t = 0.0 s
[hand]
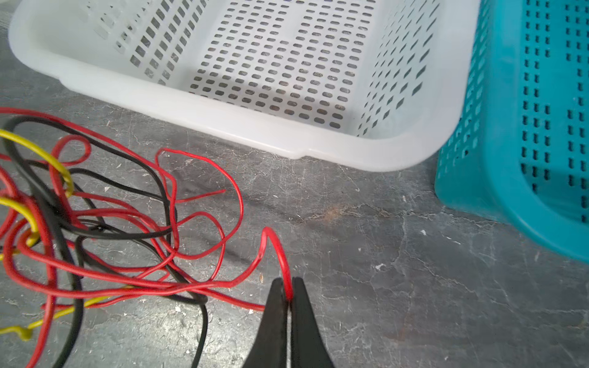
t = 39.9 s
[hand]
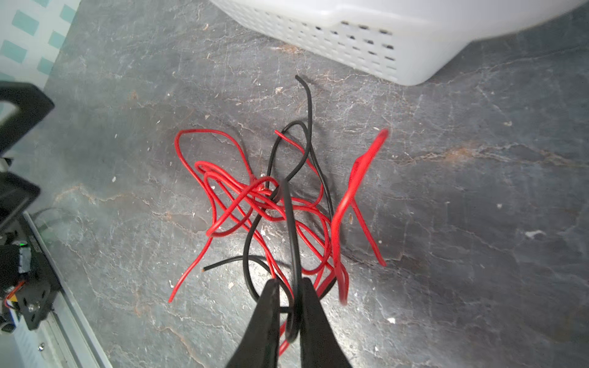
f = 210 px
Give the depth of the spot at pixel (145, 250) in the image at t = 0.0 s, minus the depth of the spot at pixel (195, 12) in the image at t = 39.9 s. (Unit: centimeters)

-7.3

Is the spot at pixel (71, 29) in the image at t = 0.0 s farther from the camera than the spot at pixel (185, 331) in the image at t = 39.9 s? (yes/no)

no

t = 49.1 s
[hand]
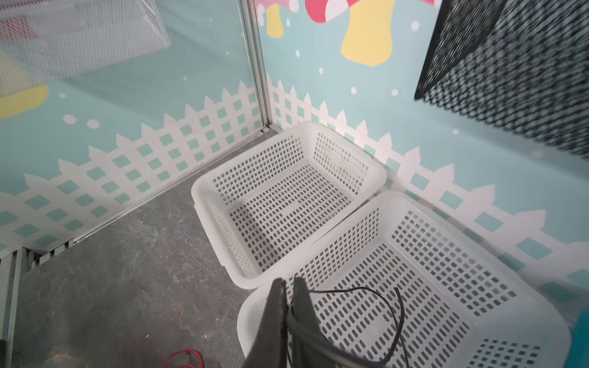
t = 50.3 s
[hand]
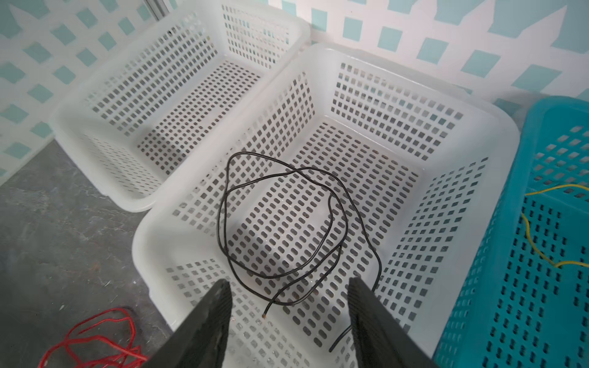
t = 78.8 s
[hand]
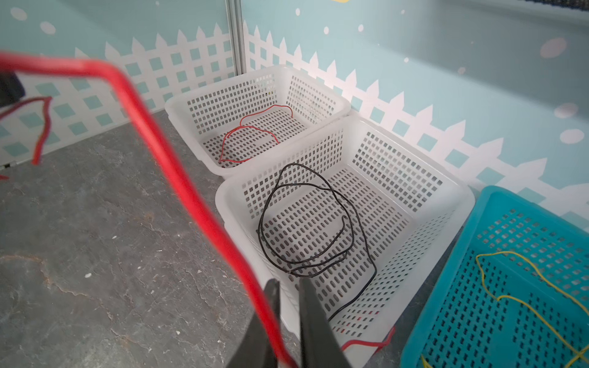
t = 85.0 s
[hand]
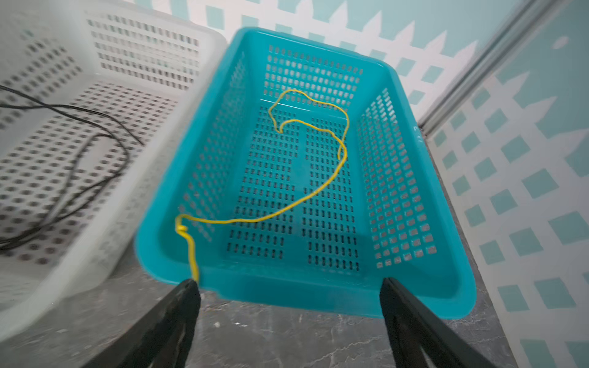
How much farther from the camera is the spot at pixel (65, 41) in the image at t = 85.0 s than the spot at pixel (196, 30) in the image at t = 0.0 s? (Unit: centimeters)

6.8

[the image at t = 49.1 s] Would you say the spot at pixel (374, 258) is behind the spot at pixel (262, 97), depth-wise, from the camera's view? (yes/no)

no

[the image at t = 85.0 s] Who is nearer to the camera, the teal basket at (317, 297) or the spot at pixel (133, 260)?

teal basket at (317, 297)

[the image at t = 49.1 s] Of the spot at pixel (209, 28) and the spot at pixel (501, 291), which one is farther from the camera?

spot at pixel (209, 28)

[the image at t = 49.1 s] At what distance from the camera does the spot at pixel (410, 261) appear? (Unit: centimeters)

40.6

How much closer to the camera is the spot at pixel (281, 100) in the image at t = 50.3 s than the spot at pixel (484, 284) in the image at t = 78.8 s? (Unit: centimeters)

6.0

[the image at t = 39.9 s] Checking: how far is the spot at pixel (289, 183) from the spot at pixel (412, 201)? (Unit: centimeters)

9.4

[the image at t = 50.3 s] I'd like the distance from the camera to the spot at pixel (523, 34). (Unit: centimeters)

23.8

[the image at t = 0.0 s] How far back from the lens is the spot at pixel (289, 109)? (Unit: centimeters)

21.4

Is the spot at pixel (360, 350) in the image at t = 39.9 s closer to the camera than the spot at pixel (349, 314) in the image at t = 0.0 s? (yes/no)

yes

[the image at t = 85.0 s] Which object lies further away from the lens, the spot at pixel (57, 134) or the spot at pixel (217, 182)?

spot at pixel (57, 134)

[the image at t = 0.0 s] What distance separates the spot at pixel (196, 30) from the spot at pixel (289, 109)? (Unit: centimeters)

14.5

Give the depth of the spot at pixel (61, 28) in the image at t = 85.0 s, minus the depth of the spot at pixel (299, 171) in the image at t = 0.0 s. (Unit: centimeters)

9.8

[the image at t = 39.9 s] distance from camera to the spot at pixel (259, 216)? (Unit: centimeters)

16.2

